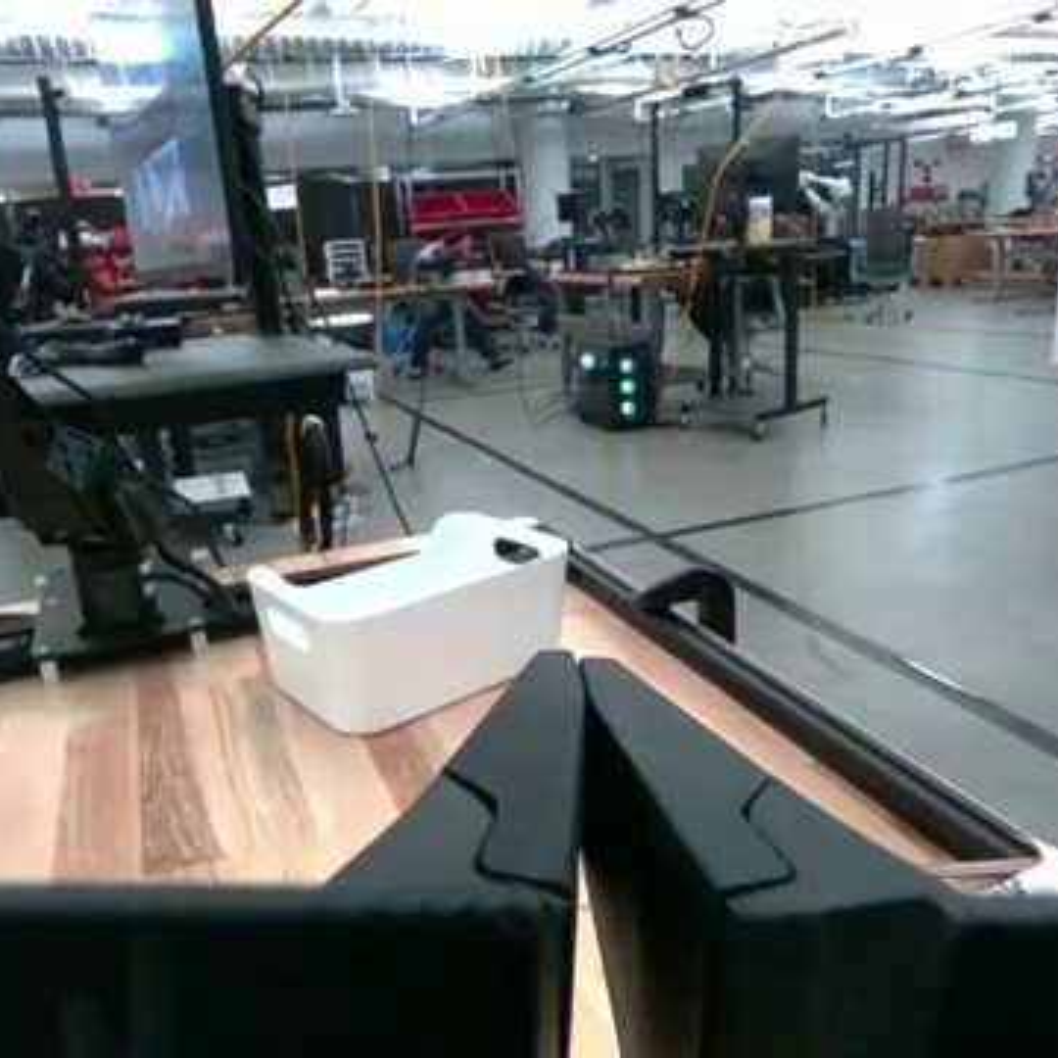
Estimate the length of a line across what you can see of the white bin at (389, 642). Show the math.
True span ≈ 20.8 cm
Edge pixels: (268, 663), (565, 580)
Span in the image = √((565 - 268)² + (663 - 580)²) = 308 px
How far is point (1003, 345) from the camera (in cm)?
632.0
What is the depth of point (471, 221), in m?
5.50
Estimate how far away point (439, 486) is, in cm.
433.1
